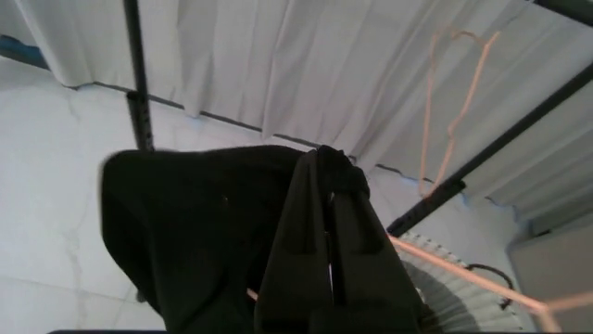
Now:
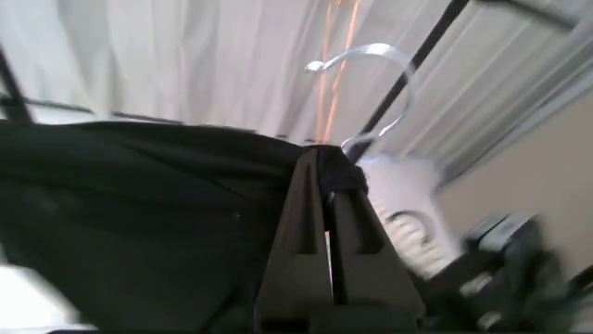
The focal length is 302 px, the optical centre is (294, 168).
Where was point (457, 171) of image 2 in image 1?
[543, 226]
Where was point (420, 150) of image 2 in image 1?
[500, 196]
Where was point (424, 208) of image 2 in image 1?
[499, 264]
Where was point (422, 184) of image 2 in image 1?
[498, 233]
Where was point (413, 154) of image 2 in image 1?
[492, 199]
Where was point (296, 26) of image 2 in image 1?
[391, 51]
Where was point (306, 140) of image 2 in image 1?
[375, 164]
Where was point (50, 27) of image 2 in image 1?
[167, 30]
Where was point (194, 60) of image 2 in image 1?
[283, 73]
